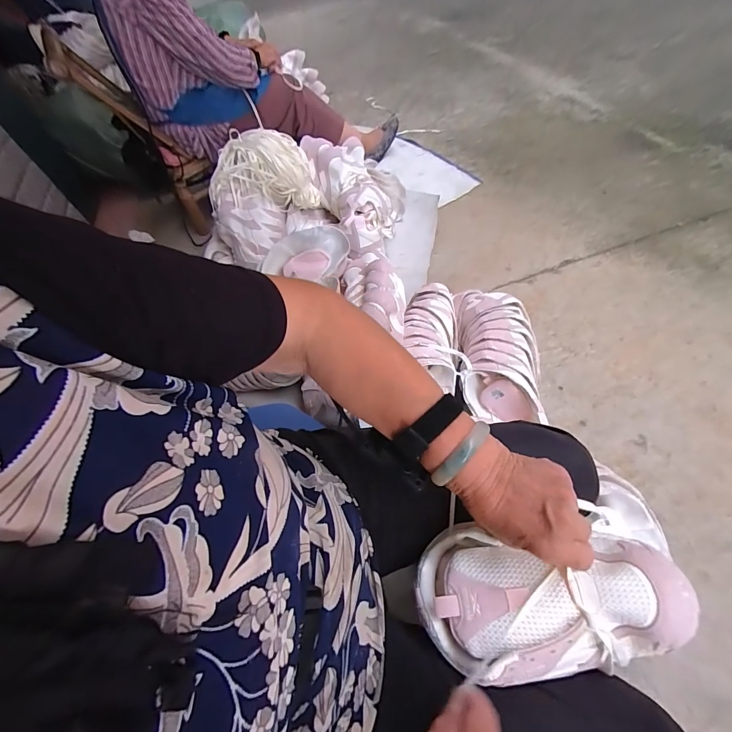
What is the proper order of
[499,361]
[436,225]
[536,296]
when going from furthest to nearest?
[436,225] → [536,296] → [499,361]

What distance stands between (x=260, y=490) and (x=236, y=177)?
1080 millimetres

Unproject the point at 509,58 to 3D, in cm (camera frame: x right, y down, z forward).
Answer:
(78.9, -169.0, 201.4)

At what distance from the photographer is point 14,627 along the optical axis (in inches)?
5.16

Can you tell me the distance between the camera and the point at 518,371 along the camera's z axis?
75.6 cm

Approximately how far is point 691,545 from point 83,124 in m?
2.453

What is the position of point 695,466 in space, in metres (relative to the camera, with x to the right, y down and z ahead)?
(0.675, 0.206, 0.750)

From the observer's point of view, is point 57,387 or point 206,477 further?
point 206,477

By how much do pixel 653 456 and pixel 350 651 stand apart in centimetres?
79.2

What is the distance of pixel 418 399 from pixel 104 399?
0.677 feet

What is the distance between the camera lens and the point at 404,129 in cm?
172.7

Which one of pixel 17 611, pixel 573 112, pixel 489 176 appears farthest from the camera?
pixel 573 112

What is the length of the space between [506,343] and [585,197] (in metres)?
0.858

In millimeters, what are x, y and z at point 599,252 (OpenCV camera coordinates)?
(719, -351, 1128)

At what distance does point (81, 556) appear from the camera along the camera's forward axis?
15.3cm

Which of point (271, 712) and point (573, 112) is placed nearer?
point (271, 712)

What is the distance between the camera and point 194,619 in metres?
0.189

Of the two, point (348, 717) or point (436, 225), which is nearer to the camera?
point (348, 717)

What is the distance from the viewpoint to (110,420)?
0.570ft

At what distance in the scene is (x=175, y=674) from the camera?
178 millimetres

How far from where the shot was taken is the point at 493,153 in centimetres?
150.6

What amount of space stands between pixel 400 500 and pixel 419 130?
6.004 feet

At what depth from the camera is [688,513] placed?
0.707 metres
